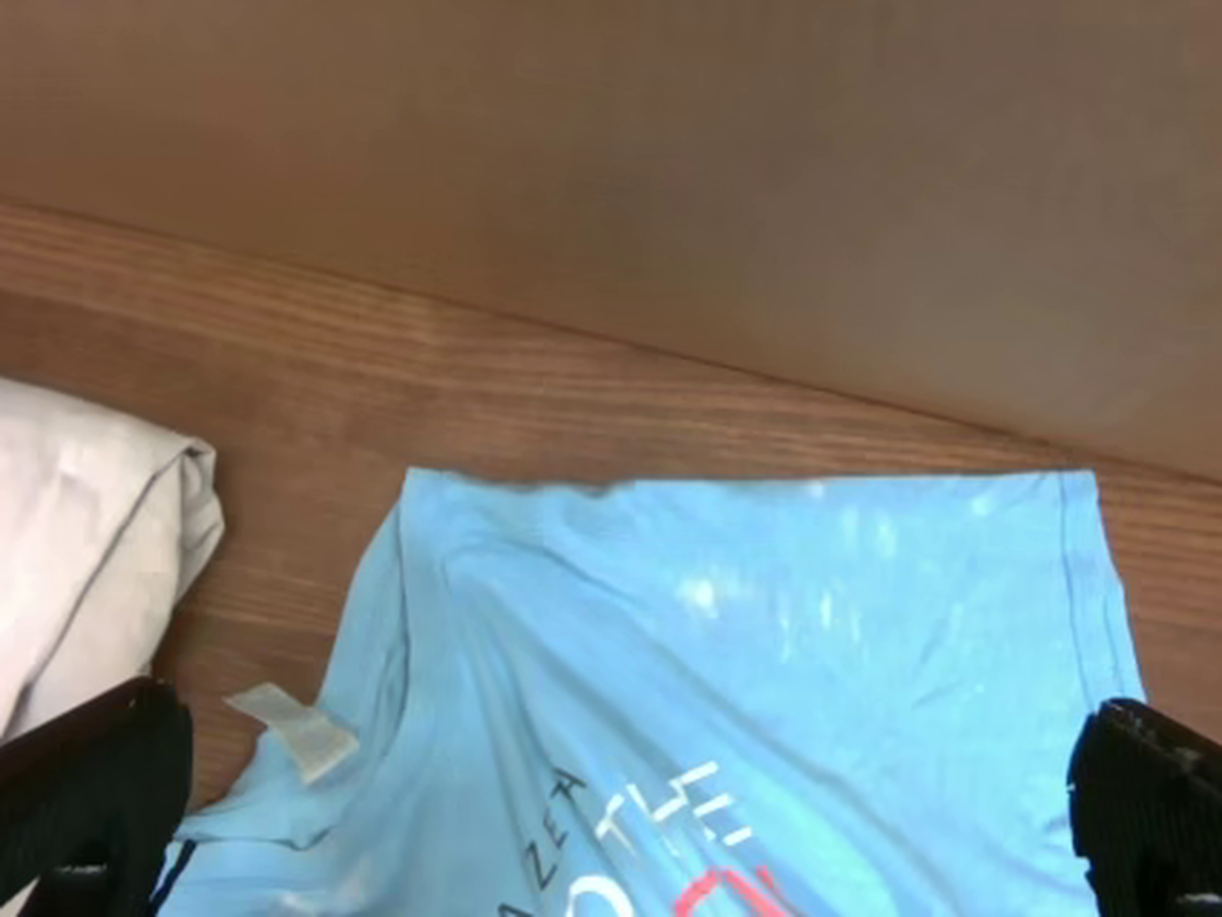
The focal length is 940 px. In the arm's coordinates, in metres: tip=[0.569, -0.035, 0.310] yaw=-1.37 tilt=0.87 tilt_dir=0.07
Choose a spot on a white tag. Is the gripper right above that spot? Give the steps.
White tag: pixel (320, 743)
Spot straight below the gripper: (516, 778)
Error right in the image ≈ -0.078 m
Error up in the image ≈ 0.012 m
Image right, in the arm's axes = (cos(yaw), sin(yaw)) = (cos(-1.37), sin(-1.37)) = (0.199, -0.980)
Image up, in the arm's axes = (-sin(yaw), cos(yaw)) = (0.980, 0.199)
Move = error right · image right + error up · image up = -0.078 · (0.199, -0.980) + 0.012 · (0.980, 0.199) = (-0.004, 0.079) m
Goal = tip + move = (0.569, -0.035) + (-0.004, 0.079) = (0.565, 0.044) m
Distance to move = √((-0.004)² + 0.079²) = 0.079 m
Lined up (within 0.02 m)? 0.079 ≥ 0.02, so no
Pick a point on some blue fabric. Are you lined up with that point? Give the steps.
Blue fabric: pixel (714, 697)
Spot straight below the gripper: (516, 778)
Error right in the image ≈ 0.082 m
Error up in the image ≈ 0.034 m
Image right, in the arm's axes = (cos(yaw), sin(yaw)) = (cos(-1.37), sin(-1.37)) = (0.199, -0.980)
Image up, in the arm's axes = (-sin(yaw), cos(yaw)) = (0.980, 0.199)
Move = error right · image right + error up · image up = 0.082 · (0.199, -0.980) + 0.034 · (0.980, 0.199) = (0.050, -0.074) m
Goal = tip + move = (0.569, -0.035) + (0.050, -0.074) = (0.619, -0.109) m
Distance to move = √(0.050² + (-0.074)²) = 0.089 m
Lined up (within 0.02 m)? 0.089 ≥ 0.02, so no
